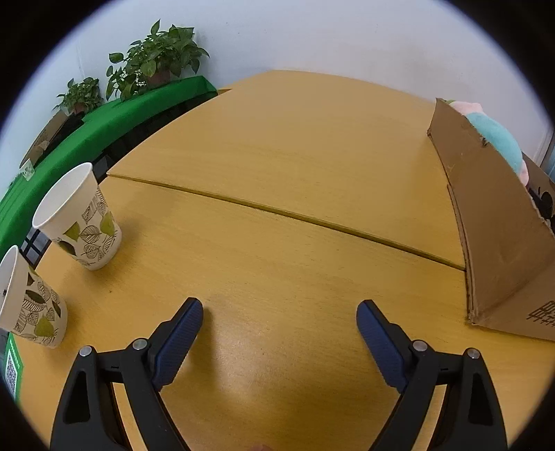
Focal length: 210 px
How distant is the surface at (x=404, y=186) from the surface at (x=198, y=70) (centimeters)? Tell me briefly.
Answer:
The straight-line distance between the surface at (x=198, y=70) and the surface at (x=404, y=186) is 105.3 centimeters.
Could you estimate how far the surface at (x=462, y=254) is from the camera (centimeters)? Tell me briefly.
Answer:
Looking through the camera, the surface at (x=462, y=254) is about 13.3 centimeters away.
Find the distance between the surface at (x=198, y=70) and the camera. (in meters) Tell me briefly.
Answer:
In camera coordinates, the surface at (x=198, y=70) has a depth of 0.720 meters.
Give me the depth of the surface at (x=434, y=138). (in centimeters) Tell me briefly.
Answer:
The range from the camera to the surface at (x=434, y=138) is 25.2 centimeters.
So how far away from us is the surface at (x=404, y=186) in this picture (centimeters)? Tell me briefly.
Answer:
The surface at (x=404, y=186) lies at roughly 18.4 centimeters from the camera.
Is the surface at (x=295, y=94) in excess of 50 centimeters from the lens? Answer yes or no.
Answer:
no
